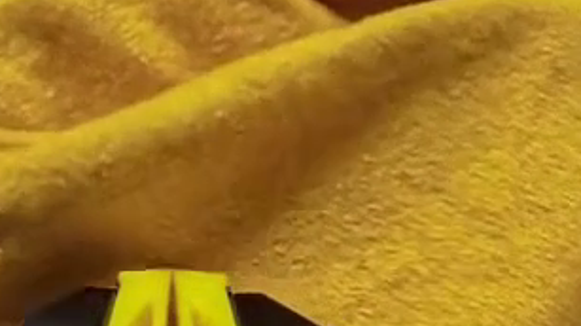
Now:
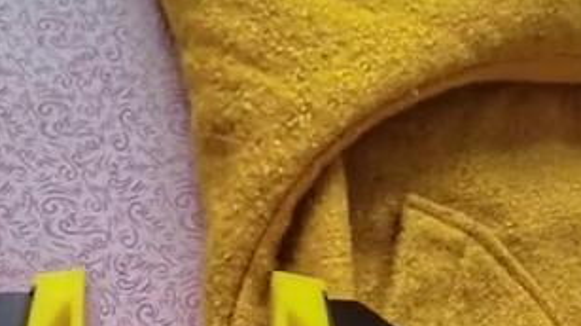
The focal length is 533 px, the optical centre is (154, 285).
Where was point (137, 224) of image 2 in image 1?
out of view
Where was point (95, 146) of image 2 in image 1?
out of view
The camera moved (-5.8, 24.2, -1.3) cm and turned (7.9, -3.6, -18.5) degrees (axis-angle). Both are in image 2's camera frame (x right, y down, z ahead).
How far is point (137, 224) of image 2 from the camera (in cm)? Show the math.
Match in image 1: out of view, so can't triangulate
Depth ≈ 21.4 cm
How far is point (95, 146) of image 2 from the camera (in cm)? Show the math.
Match in image 1: out of view, so can't triangulate
Depth ≈ 21.4 cm
